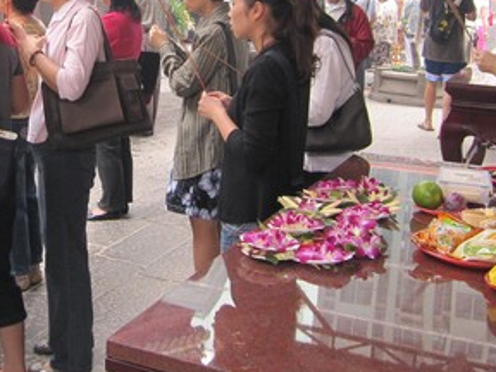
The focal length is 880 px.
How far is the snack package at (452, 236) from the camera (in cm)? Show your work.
Edge pixels: (428, 248), (458, 218)
Actual span ≈ 10.3 cm
Span in the image = √((458 - 428)² + (248 - 218)²) = 42 px
Distance = focal length · actual span / span in the image = 880 · 10.3 / 42 = 215.8 cm
